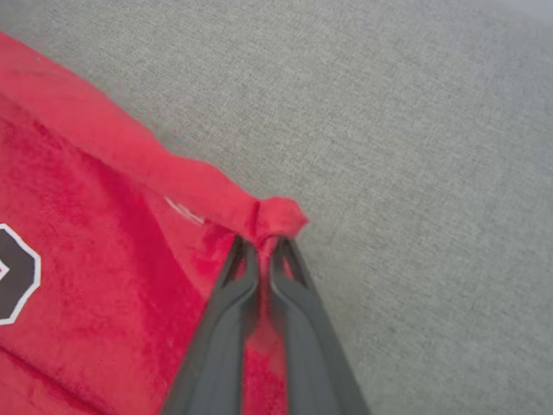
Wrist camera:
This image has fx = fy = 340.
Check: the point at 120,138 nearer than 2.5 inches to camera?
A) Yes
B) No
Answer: B
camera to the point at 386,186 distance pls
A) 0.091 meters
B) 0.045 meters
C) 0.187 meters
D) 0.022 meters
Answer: C
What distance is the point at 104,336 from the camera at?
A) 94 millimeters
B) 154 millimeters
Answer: B
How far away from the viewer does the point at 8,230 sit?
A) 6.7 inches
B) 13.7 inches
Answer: A
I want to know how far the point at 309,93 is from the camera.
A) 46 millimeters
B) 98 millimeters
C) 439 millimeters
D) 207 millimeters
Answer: D
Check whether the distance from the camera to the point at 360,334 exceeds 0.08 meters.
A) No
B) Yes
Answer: B
